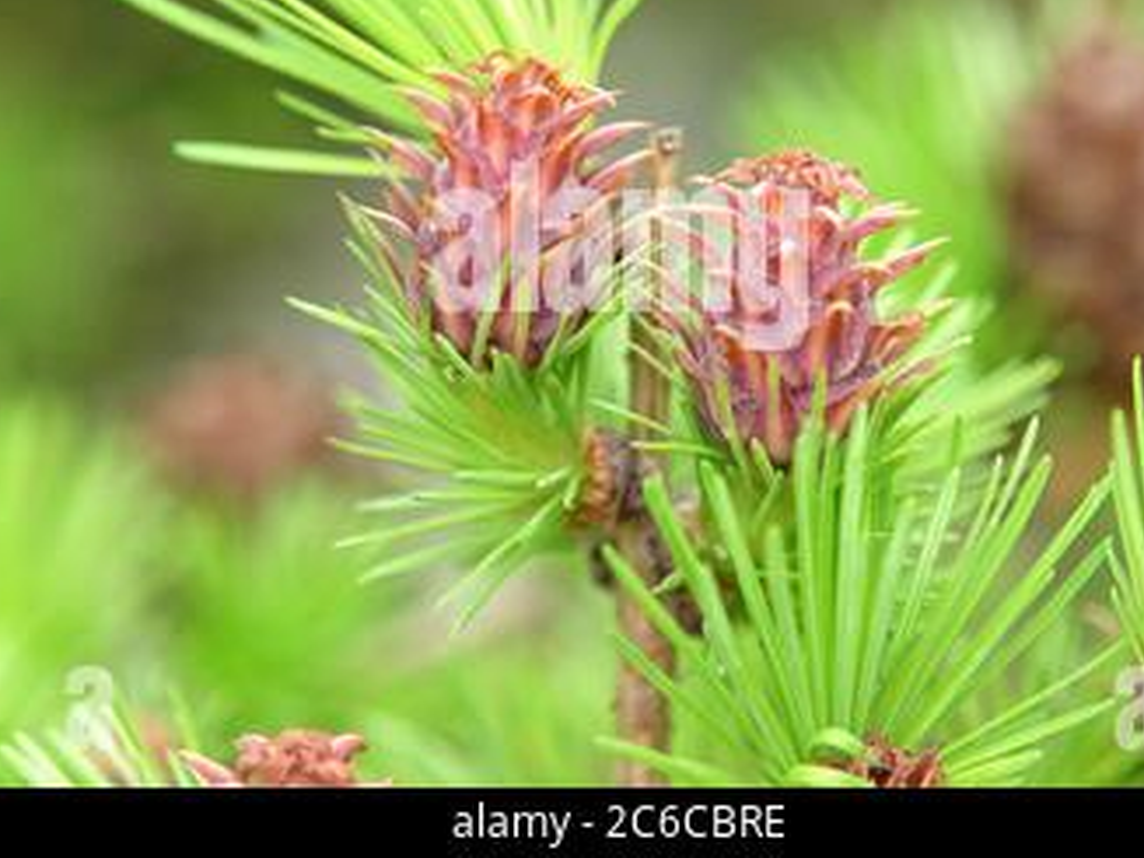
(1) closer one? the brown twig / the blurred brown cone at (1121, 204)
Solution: the brown twig
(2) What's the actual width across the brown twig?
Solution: around 0.3 cm
